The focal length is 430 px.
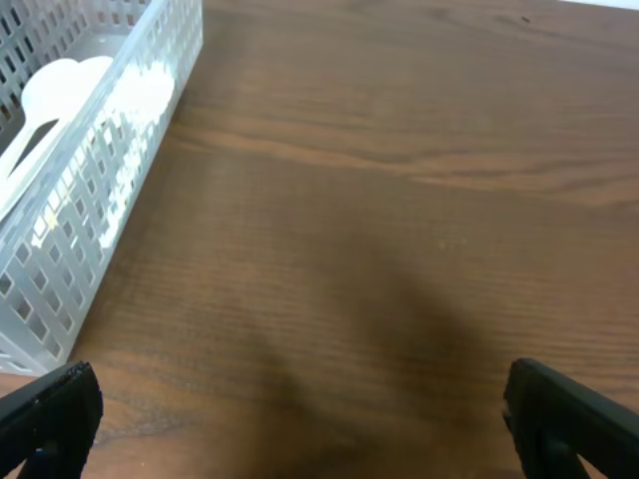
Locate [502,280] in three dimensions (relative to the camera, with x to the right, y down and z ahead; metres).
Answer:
(0.109, 0.024, 0.264)

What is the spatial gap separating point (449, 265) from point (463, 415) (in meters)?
0.089

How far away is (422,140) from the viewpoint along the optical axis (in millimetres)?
337

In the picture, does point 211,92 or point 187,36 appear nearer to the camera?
point 187,36

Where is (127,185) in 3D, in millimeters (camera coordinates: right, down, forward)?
(-110, -31, 241)

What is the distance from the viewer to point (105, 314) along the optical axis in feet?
0.722

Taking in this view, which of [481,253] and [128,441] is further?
[481,253]

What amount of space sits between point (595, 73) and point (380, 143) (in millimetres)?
254

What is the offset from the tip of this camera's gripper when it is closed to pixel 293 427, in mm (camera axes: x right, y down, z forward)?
(-6, 52, 104)

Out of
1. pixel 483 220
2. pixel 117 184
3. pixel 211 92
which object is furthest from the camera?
pixel 211 92

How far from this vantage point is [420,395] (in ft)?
0.706

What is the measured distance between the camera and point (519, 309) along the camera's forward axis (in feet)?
0.829

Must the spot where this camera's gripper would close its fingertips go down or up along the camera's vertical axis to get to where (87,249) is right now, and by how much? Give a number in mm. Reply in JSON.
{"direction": "up", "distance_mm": 30}

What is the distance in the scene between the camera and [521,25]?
1.551 feet

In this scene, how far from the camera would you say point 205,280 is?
0.240m

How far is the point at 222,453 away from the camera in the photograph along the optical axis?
0.188 m

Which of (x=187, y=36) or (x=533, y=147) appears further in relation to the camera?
(x=533, y=147)

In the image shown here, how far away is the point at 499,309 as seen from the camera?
0.824ft

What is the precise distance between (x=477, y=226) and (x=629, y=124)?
8.05 inches

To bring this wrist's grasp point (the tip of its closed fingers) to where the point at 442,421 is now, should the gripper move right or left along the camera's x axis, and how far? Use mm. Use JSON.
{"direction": "right", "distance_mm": 64}

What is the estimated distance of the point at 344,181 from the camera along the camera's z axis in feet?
0.985

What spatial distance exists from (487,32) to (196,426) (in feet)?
1.508

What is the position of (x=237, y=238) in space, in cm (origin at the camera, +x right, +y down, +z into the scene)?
(-5.0, 0.0, 26.0)

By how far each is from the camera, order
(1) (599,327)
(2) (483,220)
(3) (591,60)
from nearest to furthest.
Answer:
1. (1) (599,327)
2. (2) (483,220)
3. (3) (591,60)

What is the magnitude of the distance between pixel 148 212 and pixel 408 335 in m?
0.172

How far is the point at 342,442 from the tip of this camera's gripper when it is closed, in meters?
0.119
